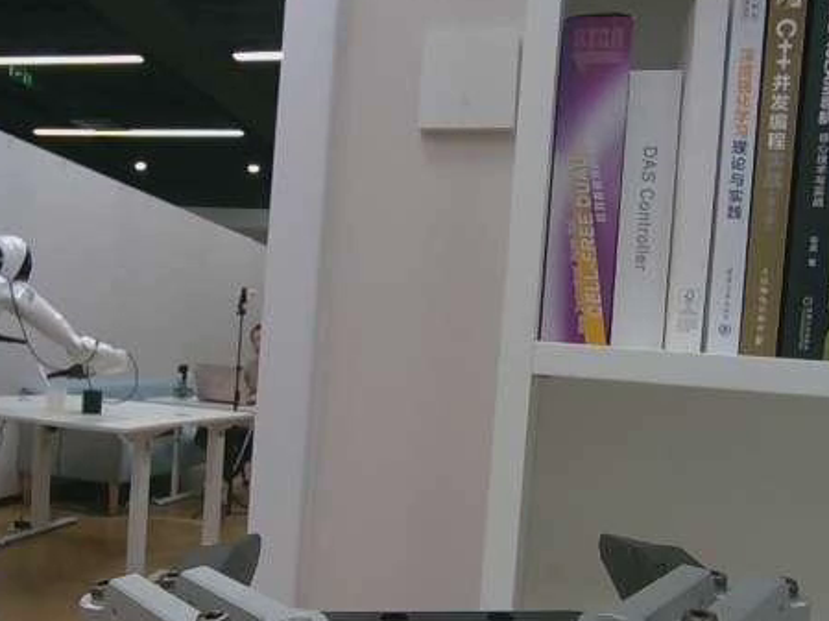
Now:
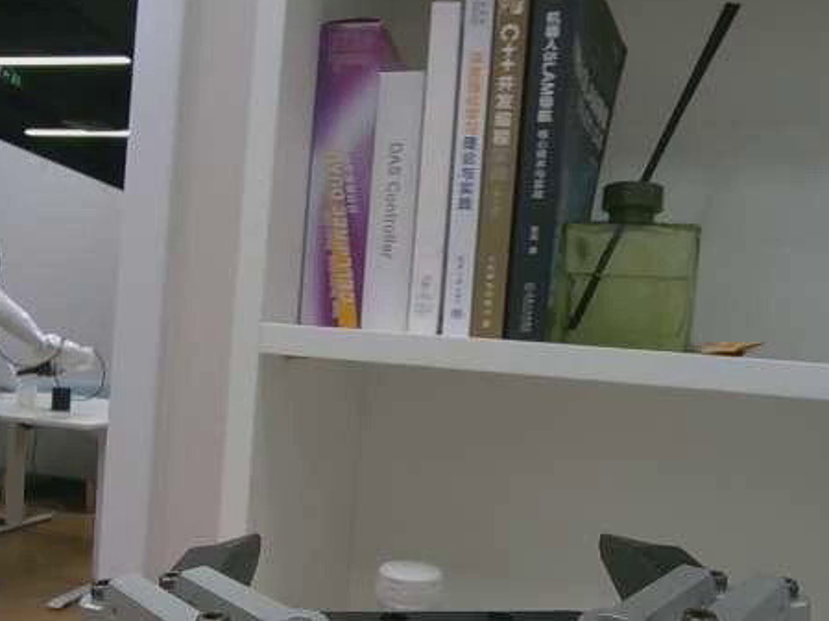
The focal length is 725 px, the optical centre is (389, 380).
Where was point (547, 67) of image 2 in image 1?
[828, 65]
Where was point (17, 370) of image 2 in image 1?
[48, 373]
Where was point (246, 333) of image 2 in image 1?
[514, 352]
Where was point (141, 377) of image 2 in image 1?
[293, 391]
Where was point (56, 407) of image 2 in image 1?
[87, 410]
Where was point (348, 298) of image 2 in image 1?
[595, 312]
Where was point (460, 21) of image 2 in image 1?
[728, 15]
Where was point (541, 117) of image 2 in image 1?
[822, 119]
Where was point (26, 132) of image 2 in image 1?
[35, 131]
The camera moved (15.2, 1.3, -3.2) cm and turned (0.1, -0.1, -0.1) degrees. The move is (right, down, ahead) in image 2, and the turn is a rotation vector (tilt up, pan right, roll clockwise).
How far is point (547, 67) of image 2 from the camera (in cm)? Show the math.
Match in image 1: (828, 65)
Lens distortion: small
With the camera's turn undone = (828, 65) rotated by (-0.1, 0.1, 0.1) degrees = (830, 67)
Disparity in x = 830 - 547 = 283 px
Pixels from centre = 830 - 389 = 441 px
Depth = (focal length · move right - pixels from centre · move ahead) / disparity = (725 · 15.2 - 441 · (-3.2)) / 283 = (11020 - (-1411.2)) / 283 = 12431.2 / 283 = 43.9 cm
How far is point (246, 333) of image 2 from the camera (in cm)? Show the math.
Match in image 1: (514, 352)
Lens distortion: small
With the camera's turn undone = (514, 352) rotated by (-0.1, 0.1, 0.1) degrees = (515, 353)
Disparity in x = 515 - 246 = 269 px
Pixels from centre = 515 - 389 = 126 px
Depth = (focal length · move right - pixels from centre · move ahead) / disparity = (725 · 15.2 - 126 · (-3.2)) / 269 = (11020 - (-403.2)) / 269 = 11423.2 / 269 = 42.5 cm
